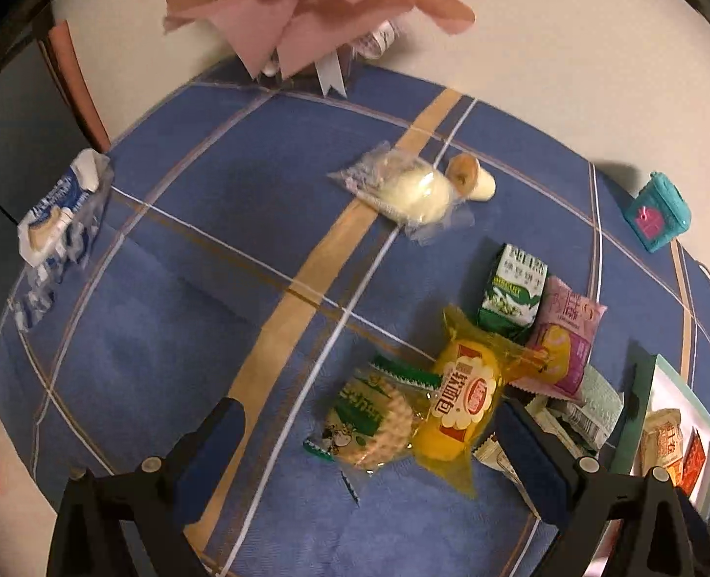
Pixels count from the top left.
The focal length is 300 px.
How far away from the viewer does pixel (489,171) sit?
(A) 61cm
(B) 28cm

(B)

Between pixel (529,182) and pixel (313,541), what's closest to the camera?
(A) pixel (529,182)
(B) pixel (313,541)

(B)

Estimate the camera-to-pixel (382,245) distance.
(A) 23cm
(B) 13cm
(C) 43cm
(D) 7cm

(A)

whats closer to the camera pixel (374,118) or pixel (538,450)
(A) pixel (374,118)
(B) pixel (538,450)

(B)

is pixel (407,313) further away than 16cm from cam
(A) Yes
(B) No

(A)

